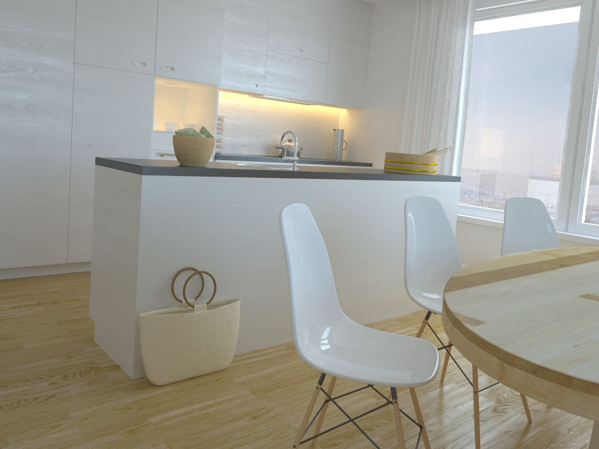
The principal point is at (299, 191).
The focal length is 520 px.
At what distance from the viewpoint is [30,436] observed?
1.82 metres

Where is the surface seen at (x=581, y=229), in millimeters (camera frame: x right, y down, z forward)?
(2256, 301, 4146)

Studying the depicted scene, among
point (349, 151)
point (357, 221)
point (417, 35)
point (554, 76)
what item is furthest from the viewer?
point (349, 151)

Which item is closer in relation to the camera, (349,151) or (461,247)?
(461,247)

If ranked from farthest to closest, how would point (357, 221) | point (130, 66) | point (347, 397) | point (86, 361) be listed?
point (130, 66), point (357, 221), point (86, 361), point (347, 397)

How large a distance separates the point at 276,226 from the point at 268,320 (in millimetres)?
508

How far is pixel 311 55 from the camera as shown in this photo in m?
5.30

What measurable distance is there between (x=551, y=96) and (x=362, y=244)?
240 centimetres

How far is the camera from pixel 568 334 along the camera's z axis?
1.11 meters

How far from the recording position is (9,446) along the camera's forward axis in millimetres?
1754

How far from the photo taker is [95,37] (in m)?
3.75

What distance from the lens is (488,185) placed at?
15.8 ft

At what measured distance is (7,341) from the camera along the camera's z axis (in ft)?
8.51

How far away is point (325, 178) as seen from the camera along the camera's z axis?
2899 mm

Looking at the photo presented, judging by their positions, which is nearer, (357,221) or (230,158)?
(357,221)

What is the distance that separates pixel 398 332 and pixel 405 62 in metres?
3.22

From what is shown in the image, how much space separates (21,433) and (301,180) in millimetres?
1657

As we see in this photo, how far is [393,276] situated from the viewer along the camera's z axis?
3.39 meters

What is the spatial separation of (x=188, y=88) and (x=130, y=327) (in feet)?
9.85

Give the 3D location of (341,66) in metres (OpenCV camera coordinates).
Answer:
(0.45, -1.35, 5.59)

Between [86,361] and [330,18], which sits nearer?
[86,361]

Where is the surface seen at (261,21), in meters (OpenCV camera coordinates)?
(-0.36, -1.61, 4.87)

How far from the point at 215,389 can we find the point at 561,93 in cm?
366
